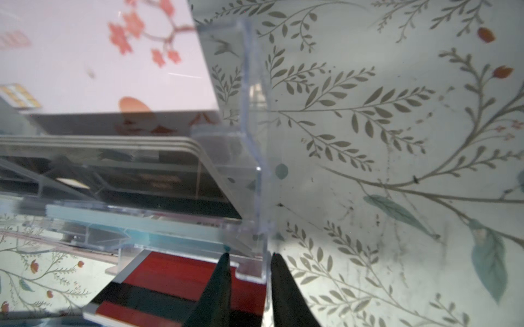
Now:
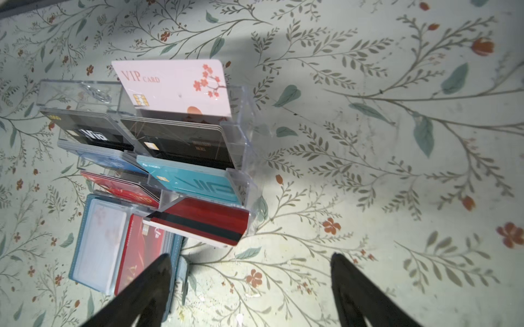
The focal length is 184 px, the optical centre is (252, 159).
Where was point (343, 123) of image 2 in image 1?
[355, 228]
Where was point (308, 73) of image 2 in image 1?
[298, 138]
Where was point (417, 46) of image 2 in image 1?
[475, 104]
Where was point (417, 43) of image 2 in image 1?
[475, 100]
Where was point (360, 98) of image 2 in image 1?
[382, 187]
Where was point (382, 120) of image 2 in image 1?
[418, 228]
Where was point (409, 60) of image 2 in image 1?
[462, 129]
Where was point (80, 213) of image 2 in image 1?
out of view
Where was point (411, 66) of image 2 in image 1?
[466, 138]
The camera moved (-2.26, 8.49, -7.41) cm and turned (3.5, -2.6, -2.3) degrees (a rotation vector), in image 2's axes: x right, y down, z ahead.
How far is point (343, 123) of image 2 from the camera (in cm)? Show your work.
In image 1: (355, 228)
Lens distortion: small
With the camera's turn undone = (355, 228) rotated by (-3.5, 2.6, 2.3) degrees = (366, 248)
Parallax in y = 248 − 123 = 125 px
Pixels from centre = 248 − 159 = 89 px
Depth = (focal length × move down − pixels from centre × move ahead) / parallax = (184 × 8.49 − 89 × (-7.41)) / 125 = (1562.16 − (-659.49)) / 125 = 2221.65 / 125 = 17.8 cm
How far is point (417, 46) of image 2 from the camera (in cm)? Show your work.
In image 1: (475, 104)
Lens distortion: small, but non-square pixels can throw off triangulation
Depth ≈ 17.8 cm
